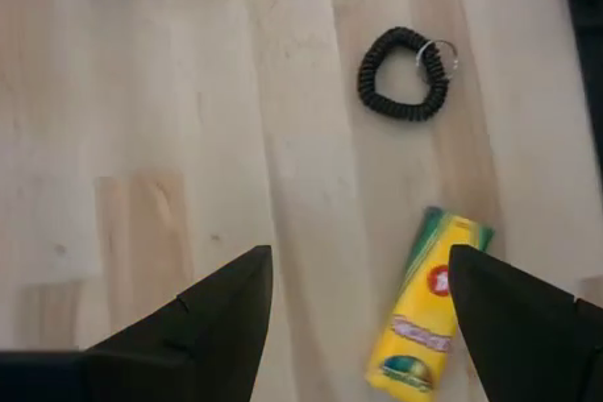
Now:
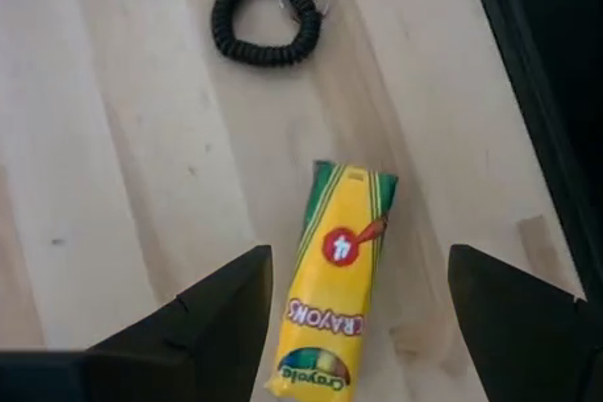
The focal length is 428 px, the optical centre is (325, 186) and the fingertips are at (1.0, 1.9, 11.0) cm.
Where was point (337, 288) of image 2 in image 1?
[435, 313]
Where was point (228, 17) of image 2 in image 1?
[372, 75]
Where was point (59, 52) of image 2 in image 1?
[233, 83]
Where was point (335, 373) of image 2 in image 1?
[424, 379]
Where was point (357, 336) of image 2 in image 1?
[443, 353]
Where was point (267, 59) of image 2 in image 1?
[400, 113]
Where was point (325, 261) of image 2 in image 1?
[428, 290]
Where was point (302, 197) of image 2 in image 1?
[409, 233]
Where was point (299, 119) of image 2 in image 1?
[416, 167]
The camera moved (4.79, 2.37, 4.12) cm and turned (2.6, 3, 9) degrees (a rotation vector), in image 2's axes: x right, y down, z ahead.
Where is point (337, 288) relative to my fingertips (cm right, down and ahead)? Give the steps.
Match in image 1: (435, 313)
Lens distortion: small
With the camera's turn undone = (435, 313) rotated by (-2.6, -3, -9) degrees = (433, 315)
Disparity in x = 433 - 337 = 96 px
Pixels from centre = 433 - 325 = 108 px
Depth = (focal length * move right - pixels from centre * move ahead) / disparity = (428 * 4.79 - 108 * 4.12) / 96 = (2050.12 - 444.96) / 96 = 1605.16 / 96 = 16.7 cm
Right of the camera = (x - centre x) * depth / focal length = (337 - 325) * 16.7 / 428 = 0.5 cm
Down from the camera = (y - centre y) * depth / focal length = (288 - 186) * 16.7 / 428 = 4.0 cm
Offset = (right, down, depth) - fingertips = (0.5, 4.0, 16.7) - (1.0, 1.9, 11.0) = (-0.5, 2.1, 5.7) cm
Between the fingers? no
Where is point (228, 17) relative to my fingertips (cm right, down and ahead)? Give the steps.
Match in image 1: (372, 75)
Lens distortion: small
With the camera's turn undone = (372, 75) rotated by (-2.6, -3, -9) degrees = (333, 92)
Disparity in x = 333 - 228 = 105 px
Pixels from centre = 333 - 325 = 8 px
Depth = (focal length * move right - pixels from centre * move ahead) / disparity = (428 * 4.79 - 8 * 4.12) / 105 = (2050.12 - 32.96) / 105 = 2017.16 / 105 = 19.2 cm
Right of the camera = (x - centre x) * depth / focal length = (228 - 325) * 19.2 / 428 = -4.4 cm
Down from the camera = (y - centre y) * depth / focal length = (17 - 186) * 19.2 / 428 = -7.6 cm
Offset = (right, down, depth) - fingertips = (-4.4, -7.6, 19.2) - (1.0, 1.9, 11.0) = (-5.4, -9.5, 8.2) cm
Between the fingers? no
